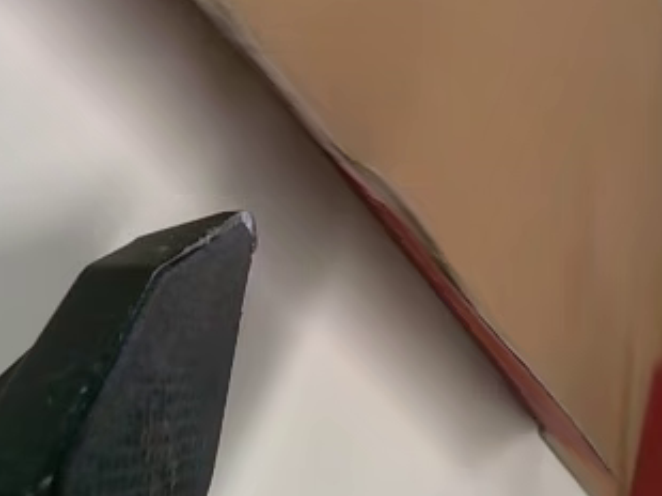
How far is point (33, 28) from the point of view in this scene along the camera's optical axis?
0.397 feet

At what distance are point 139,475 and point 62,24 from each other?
0.075 metres

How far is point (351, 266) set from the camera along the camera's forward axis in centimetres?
15.9

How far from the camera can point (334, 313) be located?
0.510ft

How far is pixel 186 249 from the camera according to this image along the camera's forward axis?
3.30 inches

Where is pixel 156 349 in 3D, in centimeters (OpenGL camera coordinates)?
(-1.4, -0.8, -7.5)

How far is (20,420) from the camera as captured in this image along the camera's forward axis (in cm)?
6.6

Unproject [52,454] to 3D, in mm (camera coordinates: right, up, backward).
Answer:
(-18, -14, -62)

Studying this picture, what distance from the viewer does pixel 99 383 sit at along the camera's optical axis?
67 millimetres

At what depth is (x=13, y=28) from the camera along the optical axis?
11.9cm

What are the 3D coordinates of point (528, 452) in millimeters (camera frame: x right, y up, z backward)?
(47, -48, -201)

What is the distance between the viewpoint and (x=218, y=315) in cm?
9.3

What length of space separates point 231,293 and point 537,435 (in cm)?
13.0

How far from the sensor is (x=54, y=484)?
6.2 centimetres
